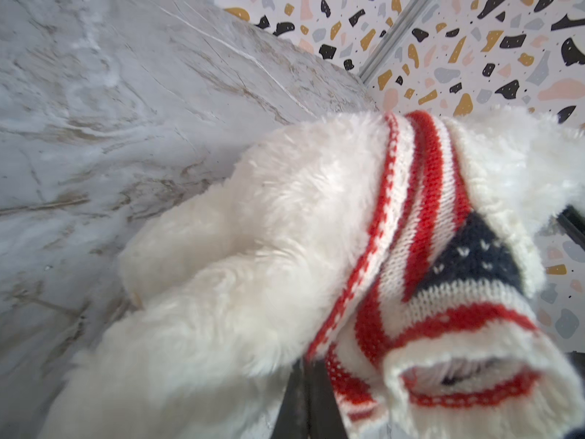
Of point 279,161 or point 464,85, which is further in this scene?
point 464,85

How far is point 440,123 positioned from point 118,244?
0.225 m

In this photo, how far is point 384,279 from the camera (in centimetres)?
8.9

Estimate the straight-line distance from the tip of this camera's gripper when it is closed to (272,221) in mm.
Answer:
56

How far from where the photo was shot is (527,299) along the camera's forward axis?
7.5cm

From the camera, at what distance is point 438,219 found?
90 millimetres

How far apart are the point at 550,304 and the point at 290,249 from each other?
0.760 metres

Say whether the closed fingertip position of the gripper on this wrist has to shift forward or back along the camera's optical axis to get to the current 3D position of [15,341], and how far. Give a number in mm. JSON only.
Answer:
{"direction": "forward", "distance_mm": 55}

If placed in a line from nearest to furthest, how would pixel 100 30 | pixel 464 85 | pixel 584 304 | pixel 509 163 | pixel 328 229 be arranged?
pixel 328 229 < pixel 509 163 < pixel 100 30 < pixel 584 304 < pixel 464 85

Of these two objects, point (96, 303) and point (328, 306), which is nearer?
point (328, 306)

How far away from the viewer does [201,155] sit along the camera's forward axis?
28.2 centimetres

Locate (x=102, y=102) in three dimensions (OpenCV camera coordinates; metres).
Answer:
(-0.179, -0.103, 0.250)

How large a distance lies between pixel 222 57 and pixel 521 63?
0.650 metres

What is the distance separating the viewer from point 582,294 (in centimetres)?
48.7

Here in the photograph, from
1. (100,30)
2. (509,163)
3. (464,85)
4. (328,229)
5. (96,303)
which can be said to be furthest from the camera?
(464,85)

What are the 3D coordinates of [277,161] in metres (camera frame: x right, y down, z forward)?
(-0.006, -0.022, 0.105)

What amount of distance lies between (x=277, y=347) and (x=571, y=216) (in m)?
0.200

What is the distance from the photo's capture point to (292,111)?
43.6 centimetres

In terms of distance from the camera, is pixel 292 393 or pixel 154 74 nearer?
pixel 292 393

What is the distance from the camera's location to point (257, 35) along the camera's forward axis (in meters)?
0.505

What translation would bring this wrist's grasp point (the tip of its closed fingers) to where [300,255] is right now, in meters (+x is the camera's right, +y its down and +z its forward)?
(-0.002, -0.043, -0.003)

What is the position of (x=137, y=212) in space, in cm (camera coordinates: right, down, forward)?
(-12.9, -0.5, 21.6)

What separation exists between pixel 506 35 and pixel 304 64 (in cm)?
47.2

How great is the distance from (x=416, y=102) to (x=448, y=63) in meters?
0.106

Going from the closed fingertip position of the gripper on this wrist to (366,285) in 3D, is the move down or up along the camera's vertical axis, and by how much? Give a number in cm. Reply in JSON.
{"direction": "up", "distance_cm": 3.2}

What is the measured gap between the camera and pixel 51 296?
0.536 feet

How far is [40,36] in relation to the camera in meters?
0.252
